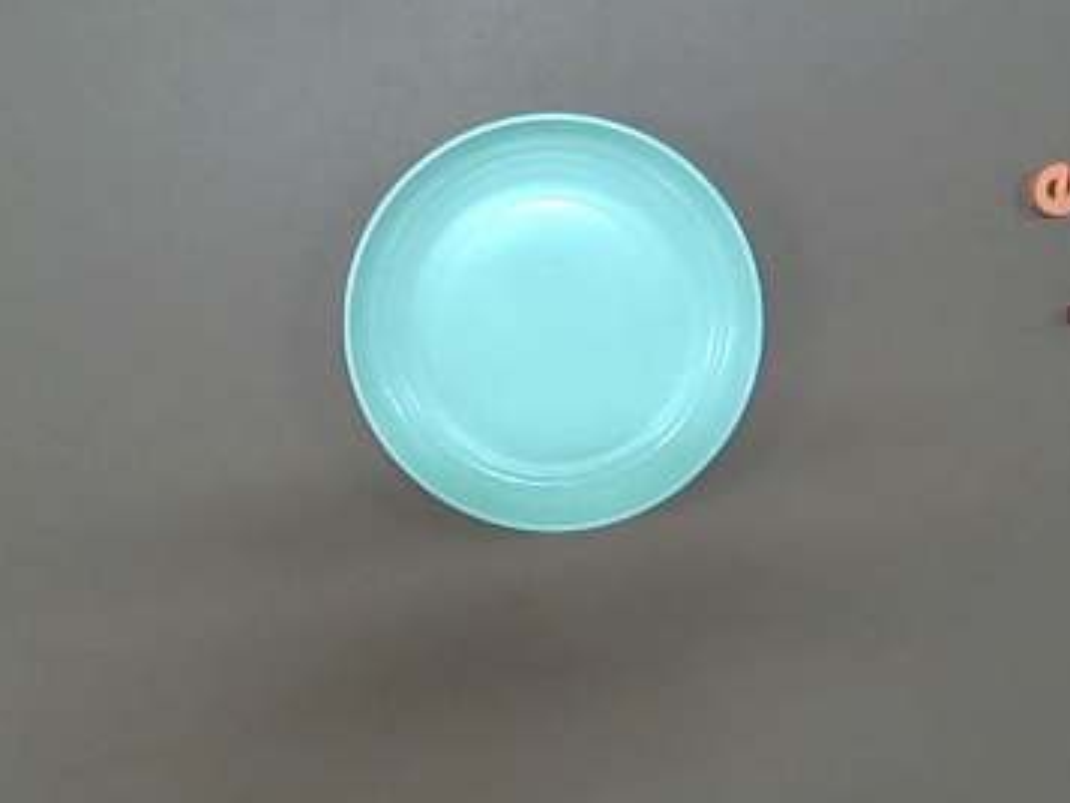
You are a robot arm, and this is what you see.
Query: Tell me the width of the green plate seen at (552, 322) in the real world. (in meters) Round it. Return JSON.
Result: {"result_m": 0.20}
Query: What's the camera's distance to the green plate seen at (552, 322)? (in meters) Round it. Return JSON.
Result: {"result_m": 0.57}
